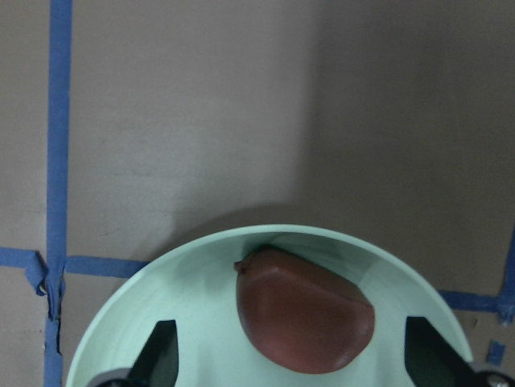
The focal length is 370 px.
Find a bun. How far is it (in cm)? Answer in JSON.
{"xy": [305, 322], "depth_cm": 15.3}
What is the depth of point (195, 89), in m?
0.177
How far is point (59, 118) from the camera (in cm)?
17.7
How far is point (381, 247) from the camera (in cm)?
19.2
